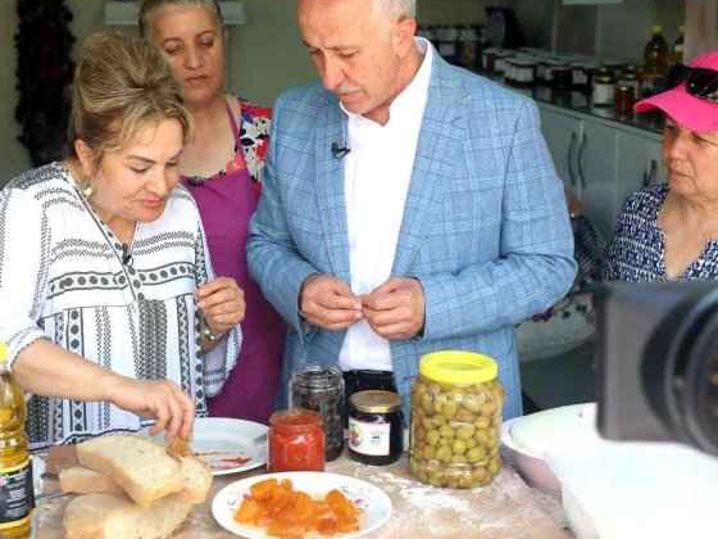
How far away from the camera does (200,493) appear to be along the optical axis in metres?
1.74

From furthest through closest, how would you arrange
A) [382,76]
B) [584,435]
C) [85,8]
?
[85,8] > [382,76] > [584,435]

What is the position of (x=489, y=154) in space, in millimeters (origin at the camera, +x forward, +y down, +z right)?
(2401, -243, 275)

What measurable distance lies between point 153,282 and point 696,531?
1.16 meters

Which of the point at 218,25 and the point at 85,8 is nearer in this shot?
the point at 218,25

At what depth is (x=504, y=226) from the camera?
2.43 meters

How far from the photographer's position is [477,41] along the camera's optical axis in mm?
6790

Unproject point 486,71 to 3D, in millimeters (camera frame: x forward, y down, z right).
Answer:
(6651, -1162, 748)

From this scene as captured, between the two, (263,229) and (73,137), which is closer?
(73,137)

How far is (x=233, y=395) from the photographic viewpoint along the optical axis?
2816mm

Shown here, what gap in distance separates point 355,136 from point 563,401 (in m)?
2.87

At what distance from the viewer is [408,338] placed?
7.50ft

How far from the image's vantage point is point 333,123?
2489mm

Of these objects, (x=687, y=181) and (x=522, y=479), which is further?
(x=687, y=181)

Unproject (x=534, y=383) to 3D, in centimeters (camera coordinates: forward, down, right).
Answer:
(529, 52, 81)

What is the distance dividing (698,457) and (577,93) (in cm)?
400

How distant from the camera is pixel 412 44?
2.42 metres

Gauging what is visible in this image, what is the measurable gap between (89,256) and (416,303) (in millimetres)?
644

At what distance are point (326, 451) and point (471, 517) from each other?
1.07 ft

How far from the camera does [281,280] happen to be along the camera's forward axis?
7.91 feet

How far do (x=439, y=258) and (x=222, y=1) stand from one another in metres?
4.17

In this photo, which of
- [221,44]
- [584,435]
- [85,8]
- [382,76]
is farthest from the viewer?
[85,8]

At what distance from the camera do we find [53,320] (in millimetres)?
2171
